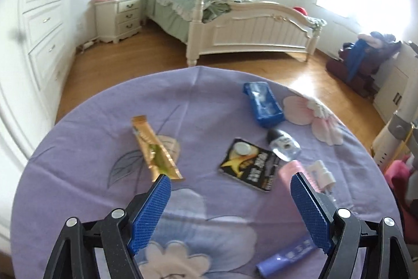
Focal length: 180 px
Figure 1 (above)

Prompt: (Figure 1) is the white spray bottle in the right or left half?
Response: Right

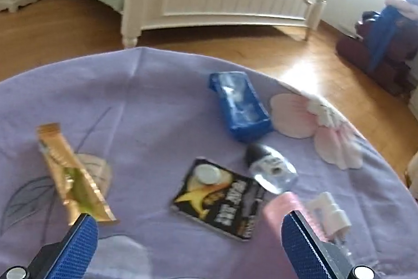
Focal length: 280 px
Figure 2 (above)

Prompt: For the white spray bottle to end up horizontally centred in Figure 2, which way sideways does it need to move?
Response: Left

